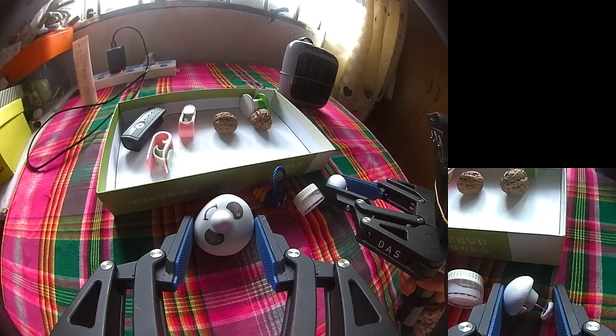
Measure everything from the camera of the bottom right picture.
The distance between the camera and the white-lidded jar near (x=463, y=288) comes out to 11.5 cm.
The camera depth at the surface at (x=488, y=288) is 14.1 cm.
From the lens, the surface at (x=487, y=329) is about 7.8 cm away.
